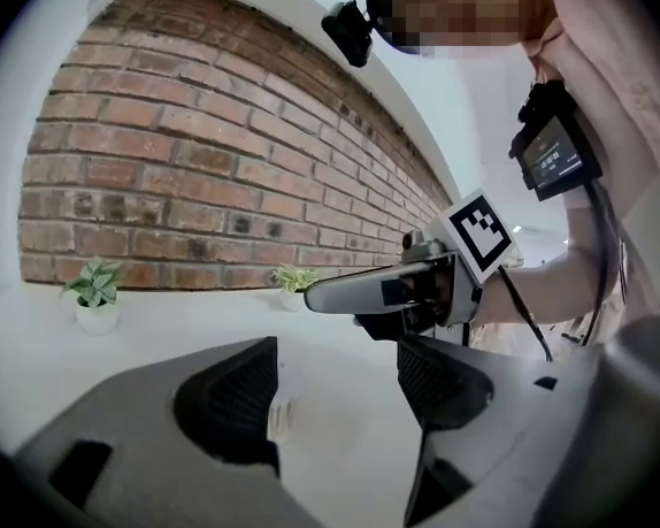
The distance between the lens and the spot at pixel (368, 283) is 12.6 cm.
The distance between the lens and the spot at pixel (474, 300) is 11.8 cm.
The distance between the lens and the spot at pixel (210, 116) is 23.4 cm.
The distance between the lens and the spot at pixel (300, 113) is 34.8 cm.
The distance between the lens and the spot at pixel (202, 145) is 24.7 cm.
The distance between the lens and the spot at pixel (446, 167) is 77.7 cm.
